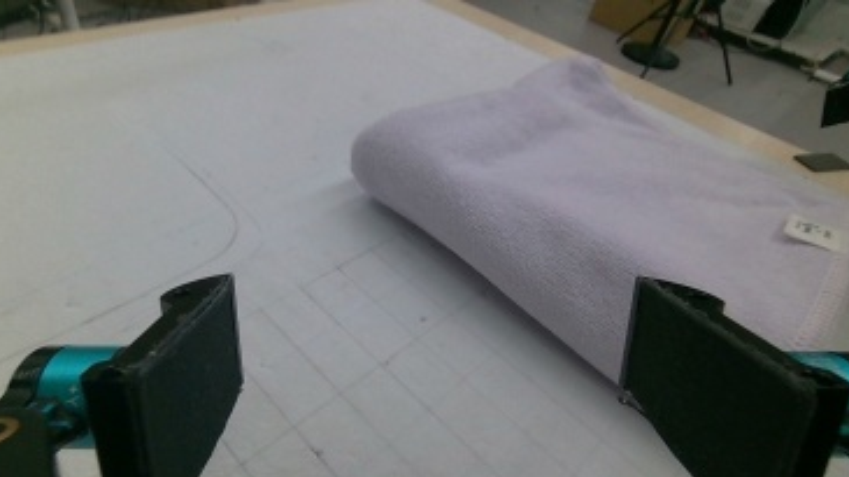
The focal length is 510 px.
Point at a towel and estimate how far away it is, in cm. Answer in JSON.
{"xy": [578, 201], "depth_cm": 21.1}
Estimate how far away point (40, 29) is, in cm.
172.6
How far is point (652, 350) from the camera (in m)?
0.09
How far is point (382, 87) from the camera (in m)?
0.35
